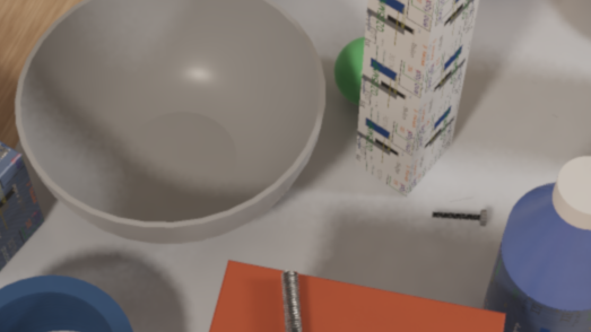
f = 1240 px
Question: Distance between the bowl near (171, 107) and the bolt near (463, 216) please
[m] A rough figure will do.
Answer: 0.19 meters.

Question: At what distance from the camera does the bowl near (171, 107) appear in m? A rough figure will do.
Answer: 0.75 meters.

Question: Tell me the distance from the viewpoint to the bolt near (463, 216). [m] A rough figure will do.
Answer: 0.71 meters.

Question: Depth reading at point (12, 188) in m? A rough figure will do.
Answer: 0.66 meters.

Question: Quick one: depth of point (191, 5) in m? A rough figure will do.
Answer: 0.73 meters.

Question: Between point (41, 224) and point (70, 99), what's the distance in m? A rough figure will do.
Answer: 0.08 meters.

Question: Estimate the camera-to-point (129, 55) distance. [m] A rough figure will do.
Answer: 0.74 meters.

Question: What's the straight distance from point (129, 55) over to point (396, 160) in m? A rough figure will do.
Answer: 0.17 meters.

